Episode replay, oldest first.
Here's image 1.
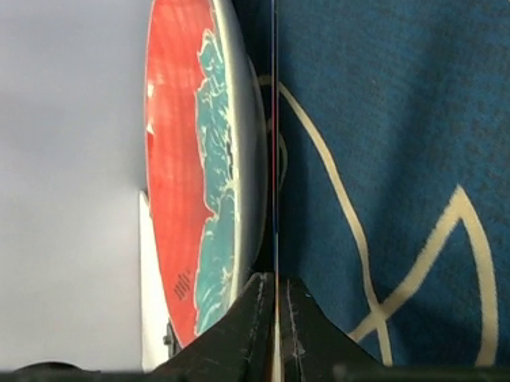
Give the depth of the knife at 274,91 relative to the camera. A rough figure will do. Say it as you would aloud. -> Twenty-two centimetres
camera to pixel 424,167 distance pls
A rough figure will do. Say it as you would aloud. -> Thirteen centimetres
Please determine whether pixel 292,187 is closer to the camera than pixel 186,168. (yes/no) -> Yes
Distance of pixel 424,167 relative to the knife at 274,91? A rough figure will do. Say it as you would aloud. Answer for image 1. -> Ten centimetres
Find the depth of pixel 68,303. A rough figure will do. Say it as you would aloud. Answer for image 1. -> Sixty-six centimetres
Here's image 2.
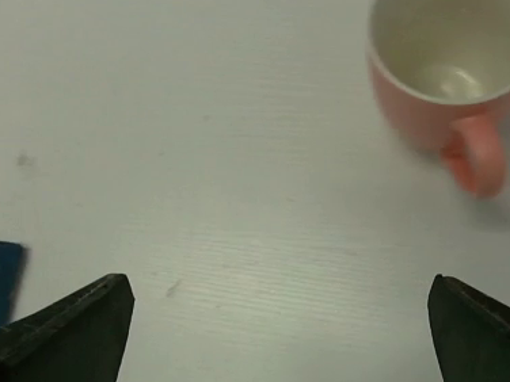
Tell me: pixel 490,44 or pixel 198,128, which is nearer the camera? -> Pixel 490,44
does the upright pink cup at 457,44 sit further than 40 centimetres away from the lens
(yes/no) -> No
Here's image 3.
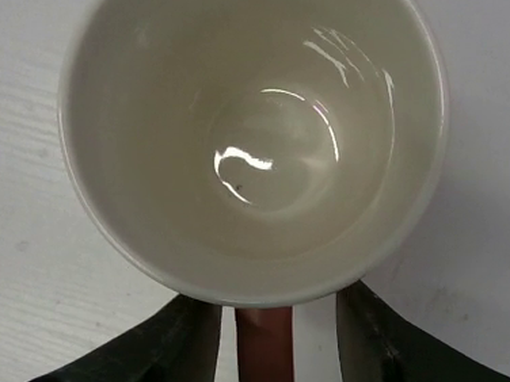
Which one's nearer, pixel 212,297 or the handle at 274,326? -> Pixel 212,297
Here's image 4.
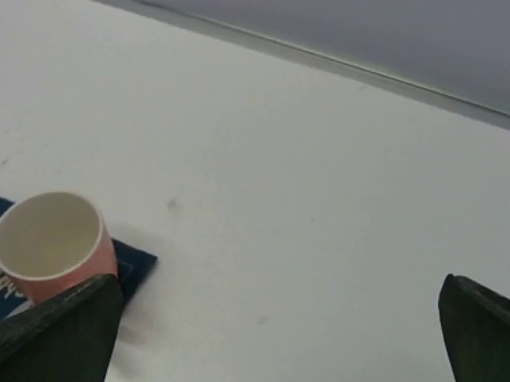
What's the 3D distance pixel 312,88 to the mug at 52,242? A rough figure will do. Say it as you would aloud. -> Thirty-six centimetres
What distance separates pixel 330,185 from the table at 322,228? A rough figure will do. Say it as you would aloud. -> Six centimetres
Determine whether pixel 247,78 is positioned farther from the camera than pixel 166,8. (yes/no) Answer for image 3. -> Yes
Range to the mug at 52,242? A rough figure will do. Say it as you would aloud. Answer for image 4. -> Forty-four centimetres
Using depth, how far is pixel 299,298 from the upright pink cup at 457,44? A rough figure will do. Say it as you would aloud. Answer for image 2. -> Seventeen centimetres
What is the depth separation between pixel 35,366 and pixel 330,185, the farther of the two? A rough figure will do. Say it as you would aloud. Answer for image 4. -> Forty-six centimetres
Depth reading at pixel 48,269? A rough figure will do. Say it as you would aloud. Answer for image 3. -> Twenty-two centimetres
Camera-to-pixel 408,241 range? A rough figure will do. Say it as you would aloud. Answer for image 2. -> Thirty-two centimetres
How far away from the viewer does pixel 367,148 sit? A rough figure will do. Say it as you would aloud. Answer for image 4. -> Fifty-nine centimetres
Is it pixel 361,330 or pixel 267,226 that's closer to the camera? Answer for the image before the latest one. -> Pixel 361,330
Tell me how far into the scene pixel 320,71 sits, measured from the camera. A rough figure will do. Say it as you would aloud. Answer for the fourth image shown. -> Sixty-seven centimetres
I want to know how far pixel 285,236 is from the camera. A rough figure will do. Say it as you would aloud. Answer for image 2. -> Thirty-four centimetres
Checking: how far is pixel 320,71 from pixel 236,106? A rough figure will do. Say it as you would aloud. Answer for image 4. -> Twelve centimetres
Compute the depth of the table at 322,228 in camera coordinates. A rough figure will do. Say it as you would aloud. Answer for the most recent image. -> Fifty-three centimetres
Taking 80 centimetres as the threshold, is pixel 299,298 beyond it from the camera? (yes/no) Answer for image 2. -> No
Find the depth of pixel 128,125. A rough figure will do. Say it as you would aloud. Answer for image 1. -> Fifty-eight centimetres
